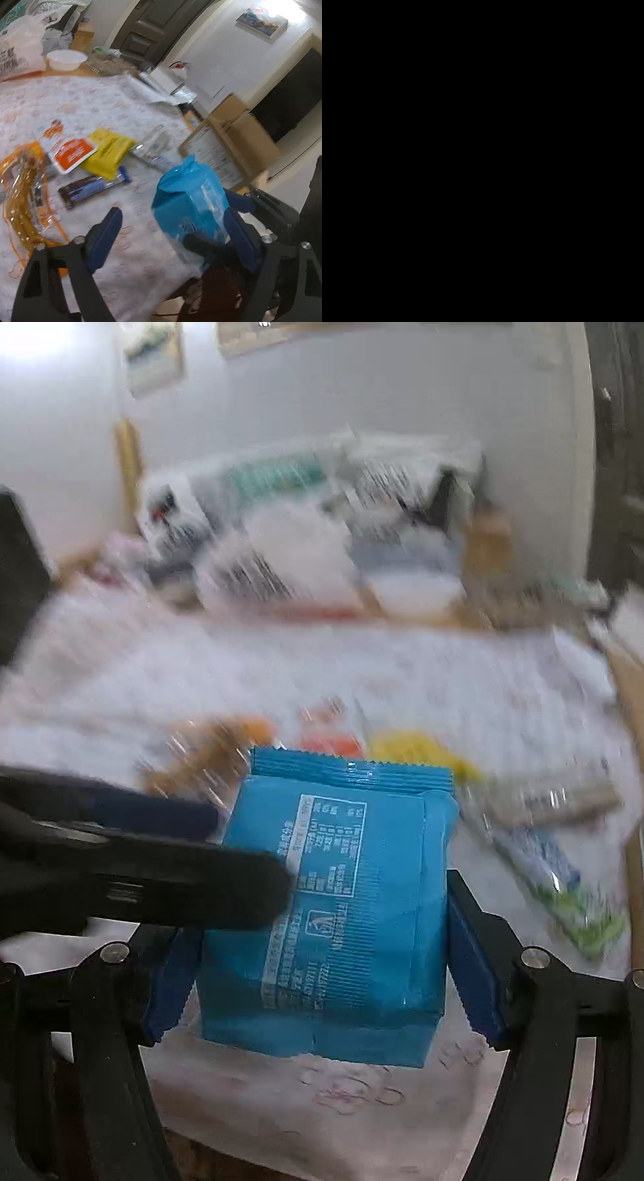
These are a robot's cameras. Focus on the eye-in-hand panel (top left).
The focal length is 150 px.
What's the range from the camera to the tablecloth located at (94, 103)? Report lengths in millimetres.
303 mm.
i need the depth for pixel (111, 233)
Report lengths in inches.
3.8 in.
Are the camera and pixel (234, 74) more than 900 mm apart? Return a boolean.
True
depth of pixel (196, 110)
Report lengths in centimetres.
182.2 cm.
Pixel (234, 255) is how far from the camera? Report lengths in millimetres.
80 mm.
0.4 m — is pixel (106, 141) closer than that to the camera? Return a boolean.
True
